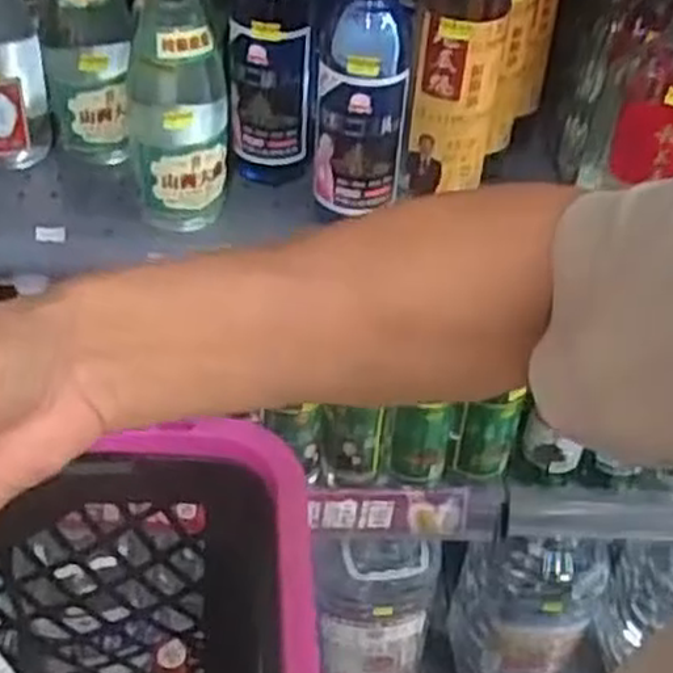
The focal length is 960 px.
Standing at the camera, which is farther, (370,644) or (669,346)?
(370,644)

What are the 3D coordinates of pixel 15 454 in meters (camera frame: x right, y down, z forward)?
(-0.113, 0.041, 0.340)

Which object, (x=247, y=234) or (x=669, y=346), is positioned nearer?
(x=669, y=346)

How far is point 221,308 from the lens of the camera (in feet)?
1.173

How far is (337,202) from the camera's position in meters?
0.724

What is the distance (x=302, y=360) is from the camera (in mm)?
369

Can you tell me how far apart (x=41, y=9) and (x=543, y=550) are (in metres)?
0.754

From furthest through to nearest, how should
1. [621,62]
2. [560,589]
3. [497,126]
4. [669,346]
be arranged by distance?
[560,589]
[497,126]
[621,62]
[669,346]

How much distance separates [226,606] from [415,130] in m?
0.418

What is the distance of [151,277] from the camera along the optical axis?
0.353 metres

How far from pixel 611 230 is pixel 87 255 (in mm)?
472

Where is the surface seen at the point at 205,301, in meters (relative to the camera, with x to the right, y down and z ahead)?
(-0.048, -0.013, 0.356)

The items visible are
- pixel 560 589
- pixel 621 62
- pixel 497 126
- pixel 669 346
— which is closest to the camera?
pixel 669 346

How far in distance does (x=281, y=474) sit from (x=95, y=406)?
1.037ft

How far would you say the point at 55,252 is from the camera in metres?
0.721

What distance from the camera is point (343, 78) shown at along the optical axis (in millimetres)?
648

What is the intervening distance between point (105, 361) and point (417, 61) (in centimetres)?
41.9

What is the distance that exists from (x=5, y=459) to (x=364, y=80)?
1.323 ft

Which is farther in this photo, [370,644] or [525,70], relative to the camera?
[370,644]

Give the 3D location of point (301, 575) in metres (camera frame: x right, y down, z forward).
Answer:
(-0.024, 0.164, 0.663)

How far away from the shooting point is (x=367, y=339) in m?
0.372

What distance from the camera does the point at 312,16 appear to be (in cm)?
71.4

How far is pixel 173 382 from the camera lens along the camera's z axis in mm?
358
